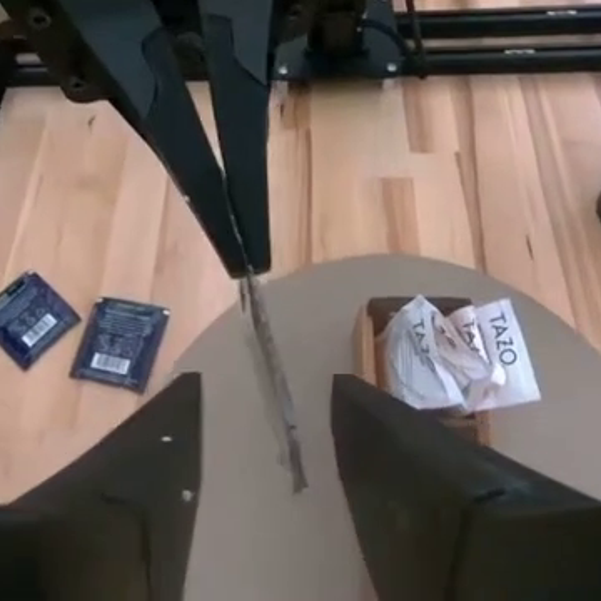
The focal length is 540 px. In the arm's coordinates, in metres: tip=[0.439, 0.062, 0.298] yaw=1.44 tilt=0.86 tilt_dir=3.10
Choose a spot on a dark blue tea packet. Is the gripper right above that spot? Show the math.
Dark blue tea packet: pixel (29, 316)
Where the gripper would land: (281, 538)
Gap right in the image ≈ -0.209 m
Gap up in the image ≈ 0.177 m
Image right, in the arm's axes = (cos(yaw), sin(yaw)) = (cos(1.44), sin(1.44)) = (0.130, 0.991)
Image up, in the arm's axes = (-sin(yaw), cos(yaw)) = (-0.991, 0.130)
Move = gap right * image right + gap up * image up = -0.209 * (0.130, 0.991) + 0.177 * (-0.991, 0.130) = (-0.203, -0.184) m
Target = tip + move = (0.439, 0.062) + (-0.203, -0.184) = (0.236, -0.122) m
Distance to move = sqrt((-0.203)^2 + (-0.184)^2) = 0.274 m
Lined up (within 0.02 m)? 0.274 >= 0.02, so no
